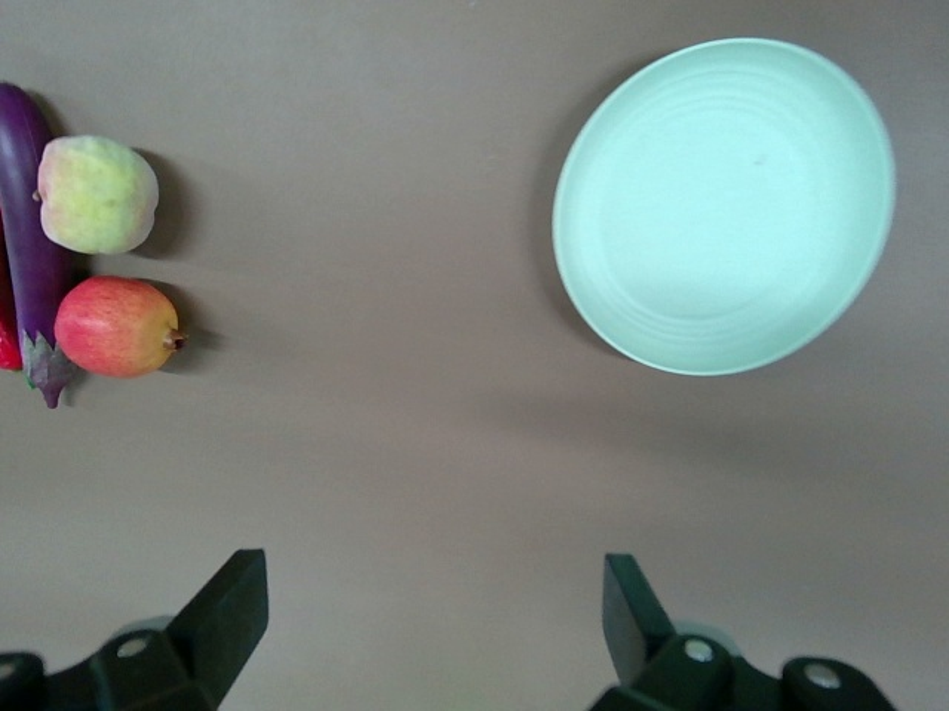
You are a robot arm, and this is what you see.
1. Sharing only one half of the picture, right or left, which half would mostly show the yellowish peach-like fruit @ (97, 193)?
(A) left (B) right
A
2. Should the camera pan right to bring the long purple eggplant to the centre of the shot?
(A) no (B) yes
A
